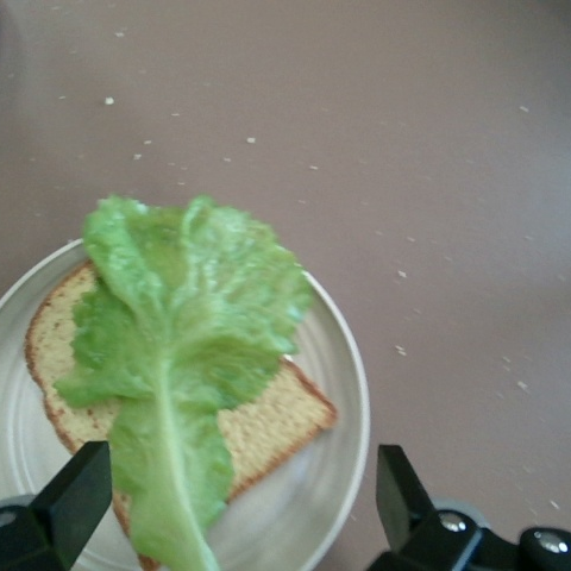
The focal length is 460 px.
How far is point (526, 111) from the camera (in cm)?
32.9
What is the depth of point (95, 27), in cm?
30.5
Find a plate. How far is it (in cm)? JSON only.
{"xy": [6, 451], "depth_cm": 21.5}
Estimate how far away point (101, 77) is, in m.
0.295
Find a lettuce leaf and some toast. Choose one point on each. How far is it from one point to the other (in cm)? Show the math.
Lettuce leaf: at (192, 314), depth ≈ 21.1 cm
Toast: at (265, 431), depth ≈ 22.4 cm
Gap in the image plane ≈ 6.6 cm
Depth gap = 22.4 - 21.1 = 1.3 cm
Distance = √(gap in the image plane² + depth gap²) = √(6.6² + 1.3²) = 6.7 cm
